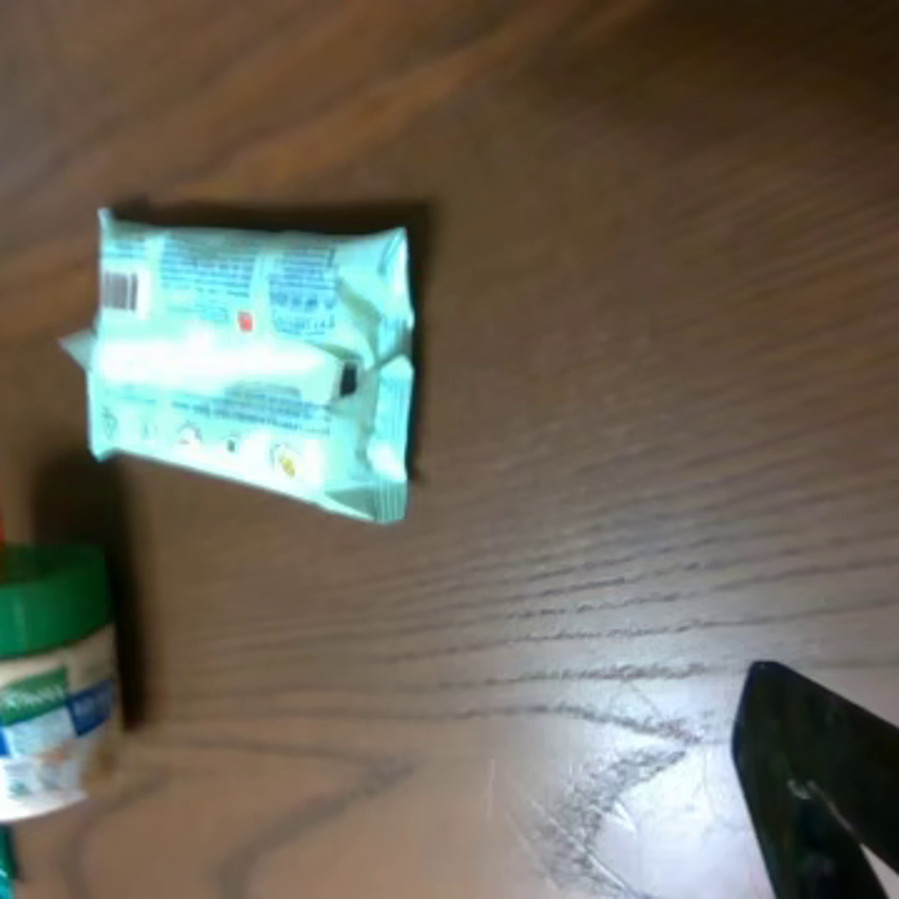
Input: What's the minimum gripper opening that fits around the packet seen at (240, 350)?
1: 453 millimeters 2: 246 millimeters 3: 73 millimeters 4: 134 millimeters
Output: 3
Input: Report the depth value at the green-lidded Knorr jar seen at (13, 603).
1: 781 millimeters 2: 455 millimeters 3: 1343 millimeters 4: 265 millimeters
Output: 4
